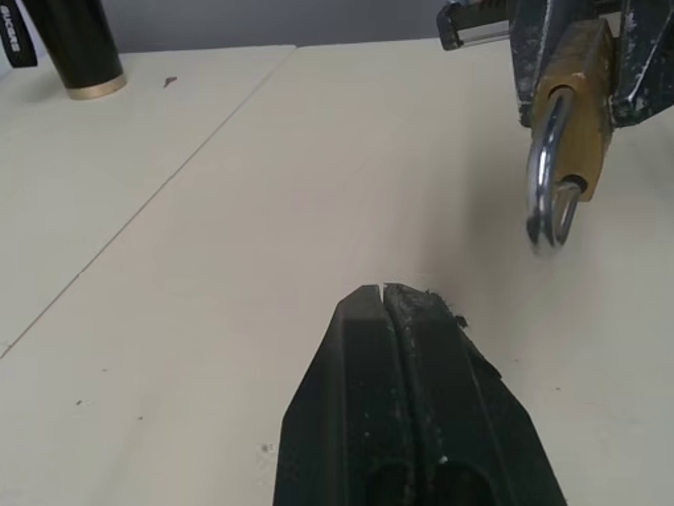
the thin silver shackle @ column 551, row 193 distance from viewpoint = 3in
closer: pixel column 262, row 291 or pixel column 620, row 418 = Pixel column 620, row 418
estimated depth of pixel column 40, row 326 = 11in
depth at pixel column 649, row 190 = 12in
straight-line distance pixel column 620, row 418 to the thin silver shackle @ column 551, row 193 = 6in
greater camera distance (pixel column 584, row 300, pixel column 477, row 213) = Pixel column 477, row 213
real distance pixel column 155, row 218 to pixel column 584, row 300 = 10in
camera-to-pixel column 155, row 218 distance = 14in
